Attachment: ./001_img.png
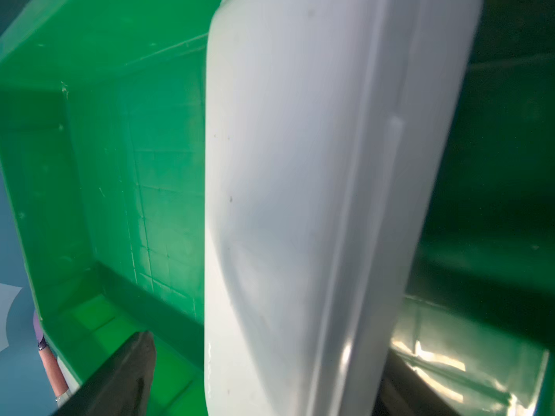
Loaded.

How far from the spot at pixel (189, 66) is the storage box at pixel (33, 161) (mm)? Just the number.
194
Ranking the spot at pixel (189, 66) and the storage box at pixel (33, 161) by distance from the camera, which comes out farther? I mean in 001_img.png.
storage box at pixel (33, 161)
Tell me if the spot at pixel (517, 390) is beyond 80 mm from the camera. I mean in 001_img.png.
Yes
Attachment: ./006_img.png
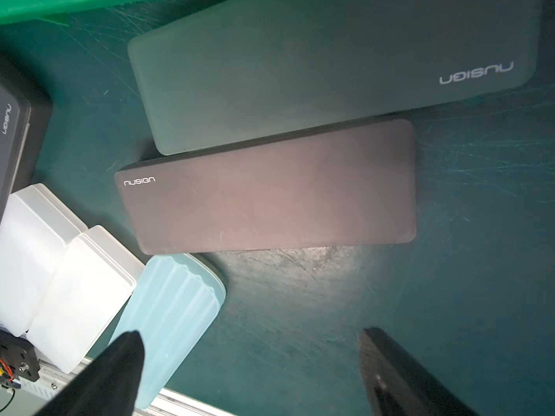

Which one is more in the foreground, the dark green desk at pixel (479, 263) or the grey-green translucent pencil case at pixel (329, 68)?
grey-green translucent pencil case
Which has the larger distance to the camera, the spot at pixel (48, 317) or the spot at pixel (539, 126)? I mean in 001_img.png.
spot at pixel (48, 317)
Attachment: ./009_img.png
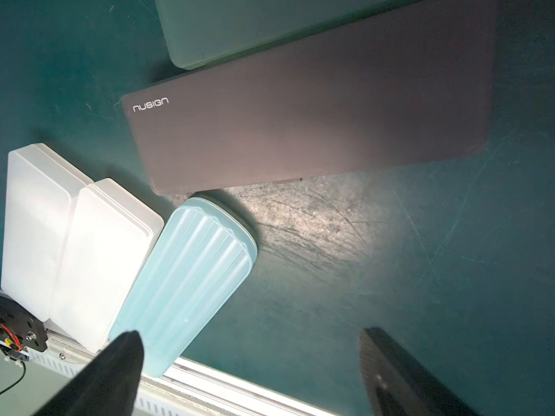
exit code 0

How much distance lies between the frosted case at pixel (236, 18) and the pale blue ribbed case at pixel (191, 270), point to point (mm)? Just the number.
167
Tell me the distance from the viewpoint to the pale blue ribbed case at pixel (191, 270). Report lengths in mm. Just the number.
210
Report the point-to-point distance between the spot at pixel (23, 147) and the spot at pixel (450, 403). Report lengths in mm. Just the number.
331
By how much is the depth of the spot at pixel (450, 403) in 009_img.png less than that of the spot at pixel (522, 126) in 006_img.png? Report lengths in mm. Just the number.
91
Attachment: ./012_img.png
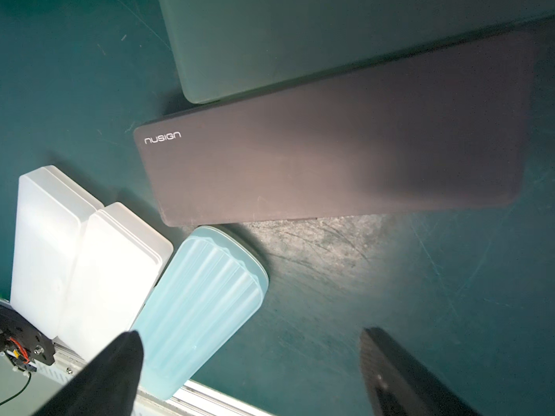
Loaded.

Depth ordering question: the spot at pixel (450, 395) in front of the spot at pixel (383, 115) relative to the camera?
Yes
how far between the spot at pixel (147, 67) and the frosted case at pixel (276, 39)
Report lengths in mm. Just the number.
98
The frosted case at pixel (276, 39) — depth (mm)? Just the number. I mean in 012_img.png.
126
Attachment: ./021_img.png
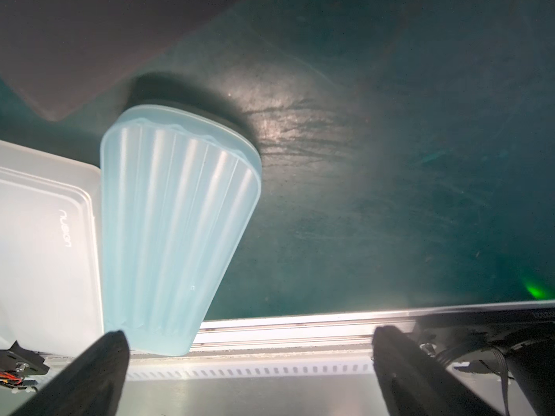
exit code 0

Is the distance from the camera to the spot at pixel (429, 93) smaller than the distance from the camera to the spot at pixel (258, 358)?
Yes
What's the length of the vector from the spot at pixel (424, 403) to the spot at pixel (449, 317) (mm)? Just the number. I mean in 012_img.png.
145
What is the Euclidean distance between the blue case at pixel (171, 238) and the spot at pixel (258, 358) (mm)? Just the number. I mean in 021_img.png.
198
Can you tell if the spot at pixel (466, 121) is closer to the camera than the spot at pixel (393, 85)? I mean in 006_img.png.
No
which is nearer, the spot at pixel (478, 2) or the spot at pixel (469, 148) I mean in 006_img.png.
spot at pixel (478, 2)
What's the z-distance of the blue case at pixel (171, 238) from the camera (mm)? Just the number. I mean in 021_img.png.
140
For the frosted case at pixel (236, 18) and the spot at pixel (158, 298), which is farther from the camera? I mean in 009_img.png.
spot at pixel (158, 298)
